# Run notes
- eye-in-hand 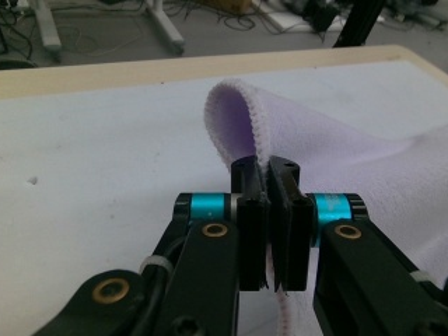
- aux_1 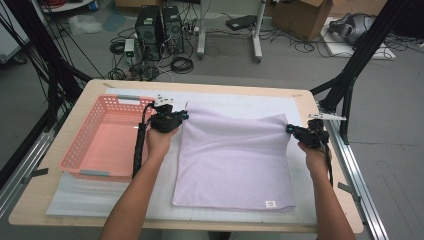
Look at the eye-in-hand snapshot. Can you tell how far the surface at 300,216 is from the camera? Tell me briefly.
Looks like 78 mm.

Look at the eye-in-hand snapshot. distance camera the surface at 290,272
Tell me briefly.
Depth: 81 mm.

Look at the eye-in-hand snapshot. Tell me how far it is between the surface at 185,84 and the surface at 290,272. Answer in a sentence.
My estimate is 256 mm.

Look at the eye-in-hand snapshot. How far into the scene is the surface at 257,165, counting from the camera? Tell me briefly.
106 mm from the camera.

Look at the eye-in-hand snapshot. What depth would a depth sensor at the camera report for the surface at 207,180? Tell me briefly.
Roughly 226 mm from the viewpoint.

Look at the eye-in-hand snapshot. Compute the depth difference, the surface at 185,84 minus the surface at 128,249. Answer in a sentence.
The surface at 185,84 sits 125 mm further back.

